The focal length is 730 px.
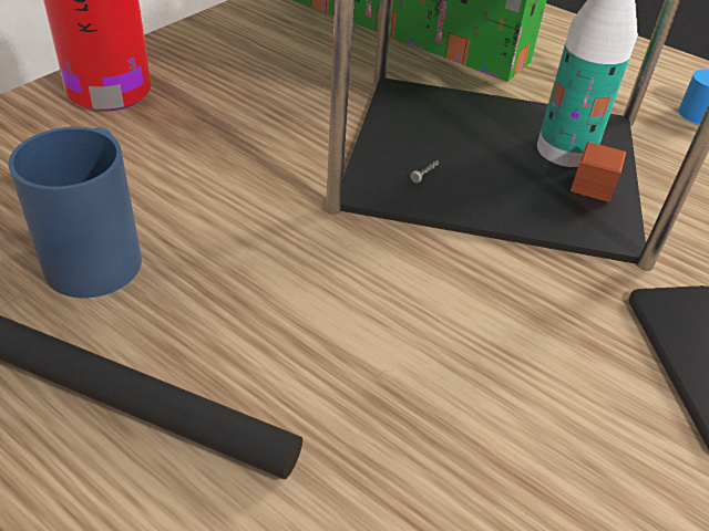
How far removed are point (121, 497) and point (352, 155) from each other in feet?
1.133

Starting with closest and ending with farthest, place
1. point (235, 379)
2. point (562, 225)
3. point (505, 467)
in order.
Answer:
point (505, 467)
point (235, 379)
point (562, 225)

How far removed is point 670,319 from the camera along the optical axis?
20.10 inches

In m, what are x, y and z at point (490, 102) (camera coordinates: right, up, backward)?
(0.132, 0.158, -0.710)

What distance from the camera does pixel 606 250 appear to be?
0.561 meters

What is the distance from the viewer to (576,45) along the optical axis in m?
0.574

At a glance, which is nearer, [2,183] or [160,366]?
[160,366]

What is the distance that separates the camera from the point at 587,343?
50.0 centimetres

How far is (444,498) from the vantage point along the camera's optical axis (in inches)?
16.14

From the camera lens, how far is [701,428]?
44.8 centimetres

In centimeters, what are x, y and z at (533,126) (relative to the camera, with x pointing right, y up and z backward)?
(16.7, 13.0, -68.3)

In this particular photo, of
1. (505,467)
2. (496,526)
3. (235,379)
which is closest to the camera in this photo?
(496,526)

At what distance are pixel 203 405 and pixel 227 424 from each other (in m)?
0.019

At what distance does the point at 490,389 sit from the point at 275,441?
0.482ft

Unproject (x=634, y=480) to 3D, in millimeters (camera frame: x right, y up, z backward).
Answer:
(162, -125, -425)

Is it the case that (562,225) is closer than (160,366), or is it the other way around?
(160,366)

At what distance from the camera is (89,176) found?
1.676 ft

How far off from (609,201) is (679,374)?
180mm

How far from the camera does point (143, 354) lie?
18.51 inches

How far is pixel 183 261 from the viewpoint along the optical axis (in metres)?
0.534

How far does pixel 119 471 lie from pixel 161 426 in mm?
33

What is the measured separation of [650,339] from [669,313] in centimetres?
2.8
